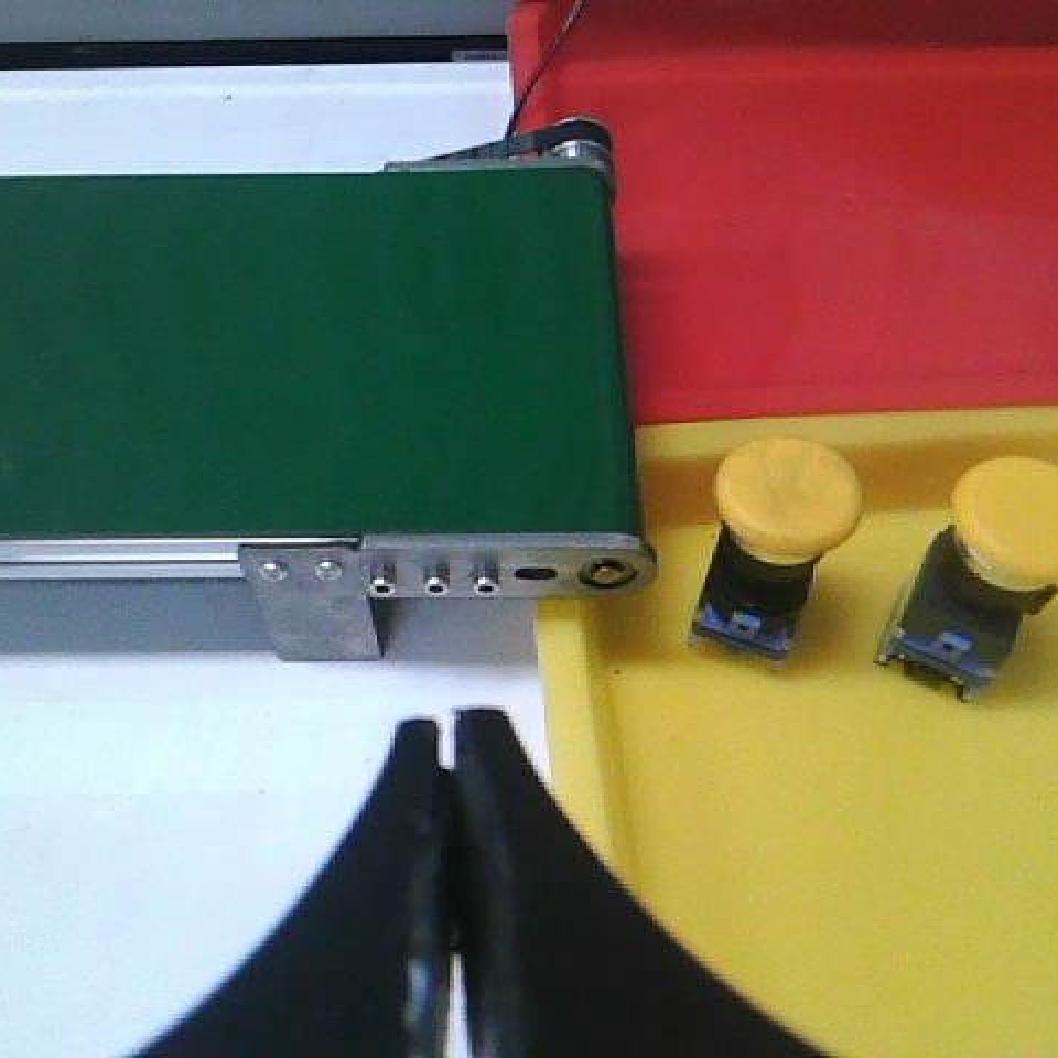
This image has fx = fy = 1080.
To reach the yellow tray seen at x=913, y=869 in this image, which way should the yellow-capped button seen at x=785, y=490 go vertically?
Down
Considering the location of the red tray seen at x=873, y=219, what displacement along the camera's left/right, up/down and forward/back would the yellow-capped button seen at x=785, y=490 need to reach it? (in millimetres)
Right by 87mm, up by 114mm and forward by 163mm
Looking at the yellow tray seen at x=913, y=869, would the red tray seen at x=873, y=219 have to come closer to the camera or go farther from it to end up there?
Closer
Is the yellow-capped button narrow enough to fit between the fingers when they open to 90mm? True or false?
True
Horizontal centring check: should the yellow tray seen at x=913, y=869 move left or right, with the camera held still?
Left
